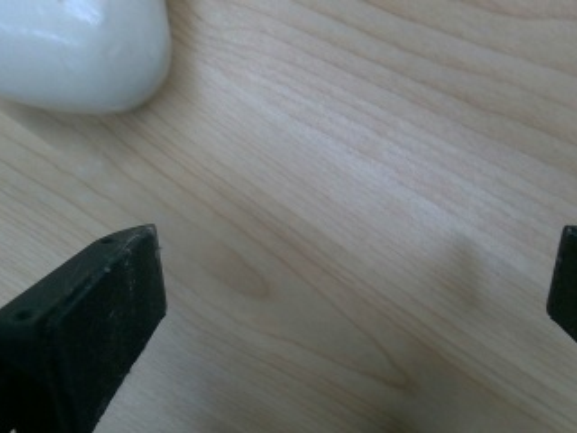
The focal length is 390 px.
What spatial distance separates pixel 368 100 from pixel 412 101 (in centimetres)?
1.3

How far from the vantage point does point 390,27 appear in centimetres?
11.6

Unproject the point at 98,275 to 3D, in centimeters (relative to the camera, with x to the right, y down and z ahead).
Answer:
(-3.1, 1.0, 6.8)

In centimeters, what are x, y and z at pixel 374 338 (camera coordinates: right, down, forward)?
(2.4, 3.5, 11.0)

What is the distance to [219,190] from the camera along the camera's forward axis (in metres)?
0.115

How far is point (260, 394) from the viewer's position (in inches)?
4.35

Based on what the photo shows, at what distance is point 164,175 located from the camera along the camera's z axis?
0.382ft

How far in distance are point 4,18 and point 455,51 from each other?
0.114 metres

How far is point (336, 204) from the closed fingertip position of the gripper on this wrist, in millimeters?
11

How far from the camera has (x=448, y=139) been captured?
112 mm

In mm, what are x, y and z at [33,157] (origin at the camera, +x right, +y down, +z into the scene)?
(-73, -17, 119)

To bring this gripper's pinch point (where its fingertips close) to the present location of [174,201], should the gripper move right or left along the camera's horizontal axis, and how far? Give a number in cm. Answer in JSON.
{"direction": "left", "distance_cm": 5.2}

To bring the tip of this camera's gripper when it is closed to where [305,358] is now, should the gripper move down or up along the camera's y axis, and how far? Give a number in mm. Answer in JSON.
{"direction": "down", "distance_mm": 33}

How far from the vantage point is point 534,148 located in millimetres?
110

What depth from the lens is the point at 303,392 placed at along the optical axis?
0.360ft

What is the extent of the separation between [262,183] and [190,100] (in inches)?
1.28

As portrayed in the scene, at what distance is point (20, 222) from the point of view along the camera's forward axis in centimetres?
11.8

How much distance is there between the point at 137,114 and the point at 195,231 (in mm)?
38

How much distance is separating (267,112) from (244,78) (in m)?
0.012

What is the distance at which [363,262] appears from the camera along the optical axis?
111mm

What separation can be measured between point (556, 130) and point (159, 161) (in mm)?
118

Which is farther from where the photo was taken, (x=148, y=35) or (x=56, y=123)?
(x=56, y=123)

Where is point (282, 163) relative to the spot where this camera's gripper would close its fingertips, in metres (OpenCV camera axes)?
(-0.021, -0.022, 0.004)
